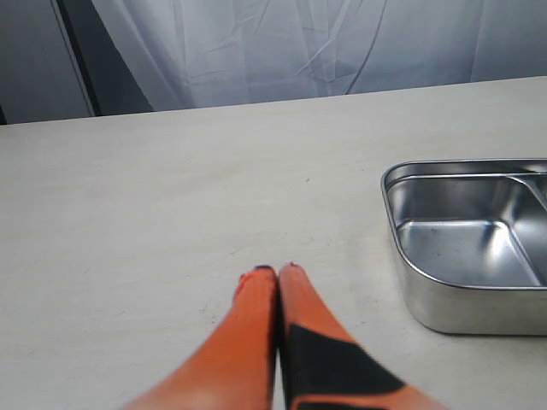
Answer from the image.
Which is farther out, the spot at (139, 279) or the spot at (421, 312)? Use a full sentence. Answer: Seen from the camera, of the spot at (139, 279) and the spot at (421, 312) the further one is the spot at (139, 279).
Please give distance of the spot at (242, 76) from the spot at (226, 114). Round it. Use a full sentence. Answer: distance from the spot at (242, 76) to the spot at (226, 114) is roughly 12cm
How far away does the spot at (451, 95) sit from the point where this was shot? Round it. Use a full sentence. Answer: The camera sees the spot at (451, 95) at a depth of 66cm.
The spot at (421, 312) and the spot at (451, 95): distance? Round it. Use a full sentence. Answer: The segment joining the spot at (421, 312) and the spot at (451, 95) has a length of 46cm.
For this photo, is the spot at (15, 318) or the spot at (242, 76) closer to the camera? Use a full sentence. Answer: Comparing how far the spot at (15, 318) and the spot at (242, 76) are from the camera, the nearer is the spot at (15, 318).
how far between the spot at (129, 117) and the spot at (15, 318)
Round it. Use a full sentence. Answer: As the crow flies, the spot at (129, 117) to the spot at (15, 318) is 39cm.
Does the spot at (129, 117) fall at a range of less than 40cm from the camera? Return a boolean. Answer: False
